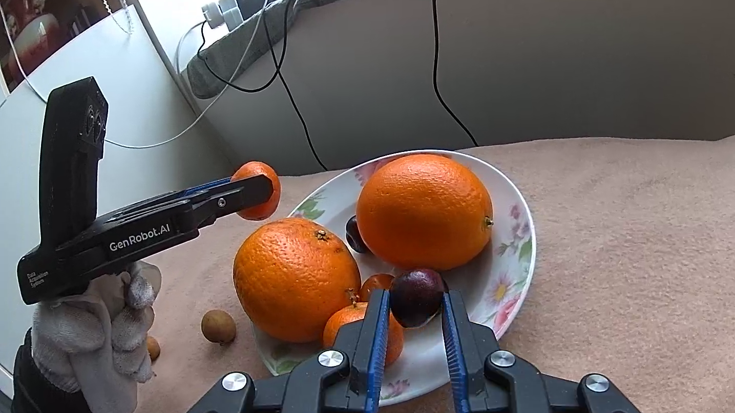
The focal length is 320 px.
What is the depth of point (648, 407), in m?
0.09
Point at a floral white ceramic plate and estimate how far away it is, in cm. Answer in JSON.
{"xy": [493, 284], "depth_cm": 15.0}
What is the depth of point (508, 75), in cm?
33.2
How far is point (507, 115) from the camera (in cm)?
36.8
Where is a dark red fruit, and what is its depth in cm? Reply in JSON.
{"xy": [416, 294], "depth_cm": 11.6}
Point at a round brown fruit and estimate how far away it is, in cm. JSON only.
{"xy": [217, 324], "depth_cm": 19.3}
